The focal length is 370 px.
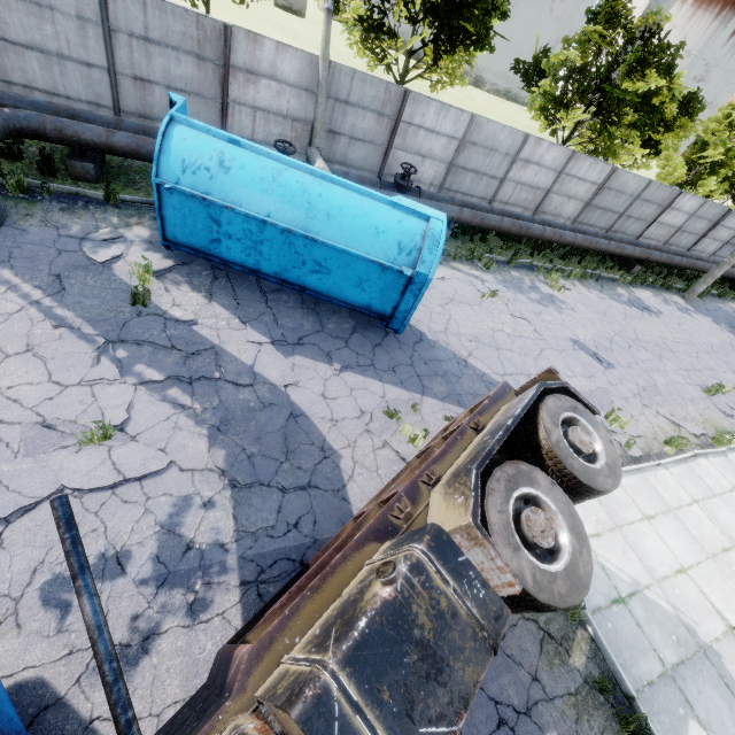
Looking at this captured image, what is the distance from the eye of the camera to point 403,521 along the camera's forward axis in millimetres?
3514

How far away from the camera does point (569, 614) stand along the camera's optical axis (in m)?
5.75

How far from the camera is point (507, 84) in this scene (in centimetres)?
7131

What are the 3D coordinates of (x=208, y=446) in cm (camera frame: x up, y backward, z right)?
(-123, -574, -248)

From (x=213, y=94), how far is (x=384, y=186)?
19.3 feet

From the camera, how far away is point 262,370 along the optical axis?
7.05m

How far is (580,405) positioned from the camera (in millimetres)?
4820

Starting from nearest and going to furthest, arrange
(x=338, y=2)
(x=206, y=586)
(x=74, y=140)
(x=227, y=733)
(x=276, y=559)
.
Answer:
1. (x=227, y=733)
2. (x=206, y=586)
3. (x=276, y=559)
4. (x=74, y=140)
5. (x=338, y=2)

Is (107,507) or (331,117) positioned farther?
(331,117)

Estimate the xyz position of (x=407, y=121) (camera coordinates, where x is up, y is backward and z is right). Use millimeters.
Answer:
(8965, -13375, 1442)

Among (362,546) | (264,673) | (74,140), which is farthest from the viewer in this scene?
(74,140)

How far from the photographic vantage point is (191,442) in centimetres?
569

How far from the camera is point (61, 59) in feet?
31.8

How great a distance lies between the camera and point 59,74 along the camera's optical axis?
9.89 metres

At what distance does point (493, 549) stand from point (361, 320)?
269 inches

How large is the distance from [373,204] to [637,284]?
17.6 meters

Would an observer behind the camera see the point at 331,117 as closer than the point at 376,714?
No

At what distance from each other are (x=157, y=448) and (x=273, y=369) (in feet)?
7.99

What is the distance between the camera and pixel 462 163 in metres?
15.3

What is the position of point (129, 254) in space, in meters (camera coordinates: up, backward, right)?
(2.49, -8.10, -5.25)

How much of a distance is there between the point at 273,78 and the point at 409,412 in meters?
11.2

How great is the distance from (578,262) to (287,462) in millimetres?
17559

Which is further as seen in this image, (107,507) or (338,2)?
(338,2)
